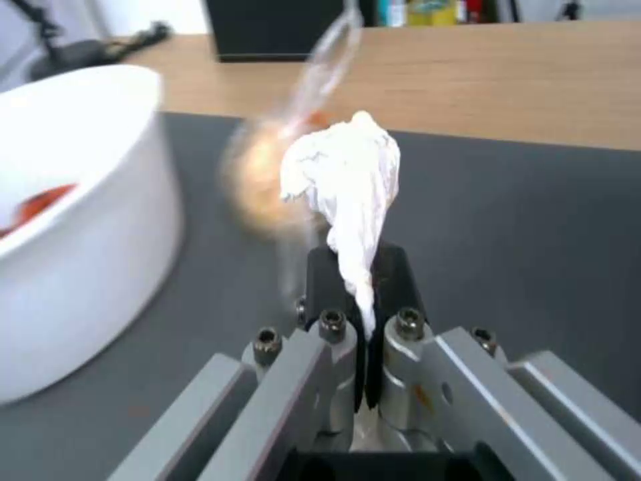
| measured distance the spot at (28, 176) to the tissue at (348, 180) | 36 centimeters |
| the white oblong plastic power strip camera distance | not in view |
